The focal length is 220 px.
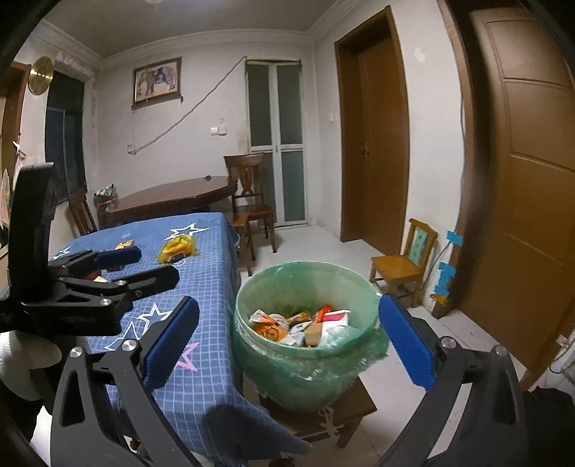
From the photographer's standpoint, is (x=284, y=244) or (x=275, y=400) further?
(x=284, y=244)

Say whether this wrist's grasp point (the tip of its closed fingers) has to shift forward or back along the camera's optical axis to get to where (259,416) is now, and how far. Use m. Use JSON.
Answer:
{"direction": "forward", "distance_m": 0.071}

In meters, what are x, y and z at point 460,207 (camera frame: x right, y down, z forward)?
(0.863, -0.159, 0.862)

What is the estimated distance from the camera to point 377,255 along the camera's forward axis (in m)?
1.91

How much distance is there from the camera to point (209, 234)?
61.8cm

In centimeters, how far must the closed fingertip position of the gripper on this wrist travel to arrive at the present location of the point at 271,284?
31.0

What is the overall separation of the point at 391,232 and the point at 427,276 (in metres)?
0.66

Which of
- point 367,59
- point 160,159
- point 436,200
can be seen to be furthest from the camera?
point 160,159

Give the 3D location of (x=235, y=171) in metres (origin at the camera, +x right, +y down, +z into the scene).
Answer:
(-0.561, -0.695, 2.170)

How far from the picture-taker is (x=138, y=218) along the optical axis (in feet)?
3.62

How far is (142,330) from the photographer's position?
0.26 metres

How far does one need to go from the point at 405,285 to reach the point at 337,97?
69.67 inches

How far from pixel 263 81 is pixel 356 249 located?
2.11 metres

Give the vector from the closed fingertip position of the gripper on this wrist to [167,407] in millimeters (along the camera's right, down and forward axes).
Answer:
(-136, 149, 30)

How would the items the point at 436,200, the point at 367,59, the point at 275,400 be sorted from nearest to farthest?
the point at 275,400 < the point at 436,200 < the point at 367,59

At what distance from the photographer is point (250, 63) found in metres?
1.87

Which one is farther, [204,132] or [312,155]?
[312,155]

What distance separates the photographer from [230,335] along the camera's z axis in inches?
11.21

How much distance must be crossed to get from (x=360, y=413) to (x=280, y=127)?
8.414ft

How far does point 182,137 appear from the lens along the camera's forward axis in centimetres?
198.9

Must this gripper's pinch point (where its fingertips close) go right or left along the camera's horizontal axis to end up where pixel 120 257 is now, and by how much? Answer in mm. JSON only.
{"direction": "left", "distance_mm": 168}

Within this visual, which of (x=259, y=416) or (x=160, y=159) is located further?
(x=160, y=159)

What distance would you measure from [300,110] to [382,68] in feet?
3.79

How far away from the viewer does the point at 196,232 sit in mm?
635

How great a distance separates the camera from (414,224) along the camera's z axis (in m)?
1.19

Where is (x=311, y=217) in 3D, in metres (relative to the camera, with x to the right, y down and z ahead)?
(0.272, -0.267, 2.740)

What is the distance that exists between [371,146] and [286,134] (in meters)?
1.02
